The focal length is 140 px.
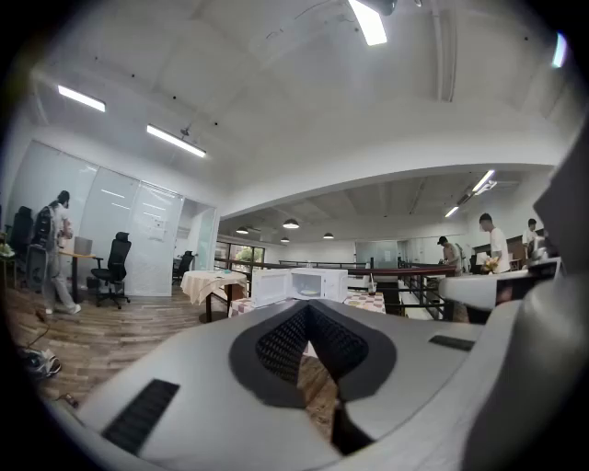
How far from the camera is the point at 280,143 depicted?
2.624 metres

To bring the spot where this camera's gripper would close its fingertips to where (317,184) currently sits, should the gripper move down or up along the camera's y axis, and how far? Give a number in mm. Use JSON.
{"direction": "up", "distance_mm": 794}

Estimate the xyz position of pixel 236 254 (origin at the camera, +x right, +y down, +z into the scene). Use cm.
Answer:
(-242.8, 77.8, 489.4)

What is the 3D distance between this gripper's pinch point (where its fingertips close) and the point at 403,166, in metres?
1.926

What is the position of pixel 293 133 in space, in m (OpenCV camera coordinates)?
(-0.151, -1.970, 2.384)

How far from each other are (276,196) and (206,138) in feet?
7.117

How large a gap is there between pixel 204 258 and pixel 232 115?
11.021 ft

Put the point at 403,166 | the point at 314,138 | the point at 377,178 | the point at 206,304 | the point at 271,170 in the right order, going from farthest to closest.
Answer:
the point at 271,170
the point at 314,138
the point at 206,304
the point at 377,178
the point at 403,166

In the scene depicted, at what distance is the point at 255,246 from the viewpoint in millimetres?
5086

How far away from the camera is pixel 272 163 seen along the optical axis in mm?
2705

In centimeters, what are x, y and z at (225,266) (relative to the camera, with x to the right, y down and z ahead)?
(-232.9, 101.9, 395.3)

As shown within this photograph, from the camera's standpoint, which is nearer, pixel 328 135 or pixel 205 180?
pixel 328 135

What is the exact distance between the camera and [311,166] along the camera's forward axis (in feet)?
7.030

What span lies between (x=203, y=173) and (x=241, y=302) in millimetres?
3609

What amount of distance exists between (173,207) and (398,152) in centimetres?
439.0

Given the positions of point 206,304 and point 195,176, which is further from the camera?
point 195,176

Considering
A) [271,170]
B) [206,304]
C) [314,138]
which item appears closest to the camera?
[206,304]

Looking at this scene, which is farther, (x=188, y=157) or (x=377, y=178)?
(x=188, y=157)

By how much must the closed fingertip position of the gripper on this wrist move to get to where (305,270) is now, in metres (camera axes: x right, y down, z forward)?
(0.026, 0.239, 0.952)

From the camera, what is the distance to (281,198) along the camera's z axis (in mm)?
2396

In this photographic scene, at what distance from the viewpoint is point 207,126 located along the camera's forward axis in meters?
2.076

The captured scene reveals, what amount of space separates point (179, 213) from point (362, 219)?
19.053 ft

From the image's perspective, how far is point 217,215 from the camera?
3386 millimetres

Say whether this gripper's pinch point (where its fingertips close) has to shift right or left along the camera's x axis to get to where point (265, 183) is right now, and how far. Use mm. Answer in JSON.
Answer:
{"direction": "left", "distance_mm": 728}

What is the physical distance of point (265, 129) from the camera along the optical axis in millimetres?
2298

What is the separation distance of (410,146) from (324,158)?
1.250 m

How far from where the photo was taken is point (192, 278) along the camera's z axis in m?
1.572
